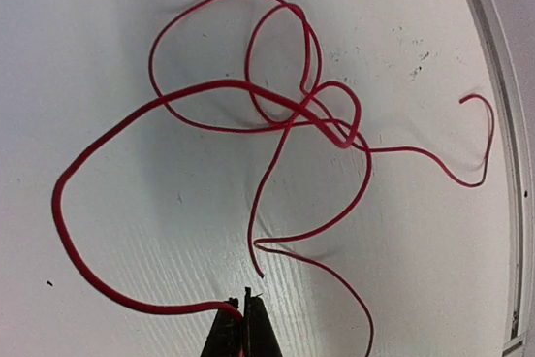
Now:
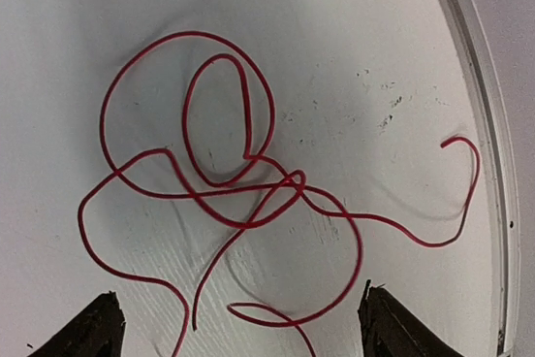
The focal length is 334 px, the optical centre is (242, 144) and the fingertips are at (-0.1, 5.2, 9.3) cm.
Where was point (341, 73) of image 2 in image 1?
[380, 27]
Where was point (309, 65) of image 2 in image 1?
[354, 17]
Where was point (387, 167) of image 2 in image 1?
[417, 111]
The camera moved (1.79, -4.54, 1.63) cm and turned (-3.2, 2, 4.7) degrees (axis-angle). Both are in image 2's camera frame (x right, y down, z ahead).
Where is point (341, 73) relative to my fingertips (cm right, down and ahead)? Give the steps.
In image 1: (380, 27)
Lens distortion: too large to triangulate
Depth ≈ 14.3 cm
Right of the camera ≈ 4.5 cm
Down from the camera ≈ -3.2 cm
Offset = (right, down, depth) - fingertips = (4.5, -3.2, 14.3) - (-0.1, 5.2, 9.3) = (4.6, -8.4, 5.0) cm
Would closing now pinch that exact spot? no
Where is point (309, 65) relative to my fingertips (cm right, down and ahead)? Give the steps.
In image 1: (354, 17)
Lens distortion: too large to triangulate
Depth ≈ 14.3 cm
Right of the camera ≈ 3.0 cm
Down from the camera ≈ -3.5 cm
Offset = (right, down, depth) - fingertips = (3.0, -3.5, 14.3) - (-0.1, 5.2, 9.3) = (3.1, -8.7, 5.0) cm
Would closing now pinch that exact spot? no
